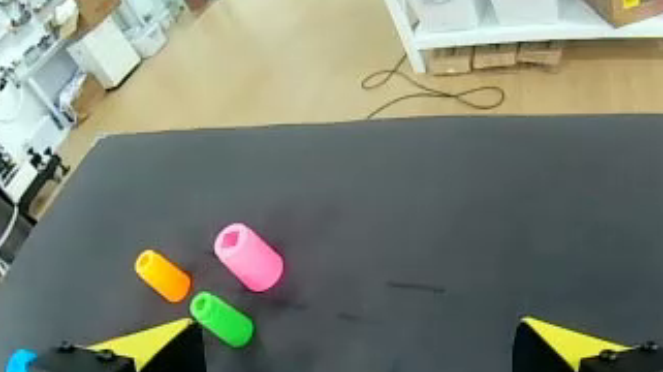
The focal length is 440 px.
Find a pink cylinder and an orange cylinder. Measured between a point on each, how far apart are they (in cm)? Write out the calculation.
Pink cylinder: at (238, 244), depth ≈ 33.9 cm
Orange cylinder: at (155, 269), depth ≈ 37.1 cm
Gap in the image plane ≈ 10.3 cm
Depth gap = 37.1 - 33.9 = 3.2 cm
Total distance = sqrt(gap in the image plane^2 + depth gap^2) = sqrt(10.3^2 + 3.2^2) = 10.8 cm
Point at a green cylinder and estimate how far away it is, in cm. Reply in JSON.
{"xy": [224, 321], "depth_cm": 31.6}
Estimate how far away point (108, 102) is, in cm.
333.1
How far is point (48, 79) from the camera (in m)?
3.483
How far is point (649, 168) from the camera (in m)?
0.296
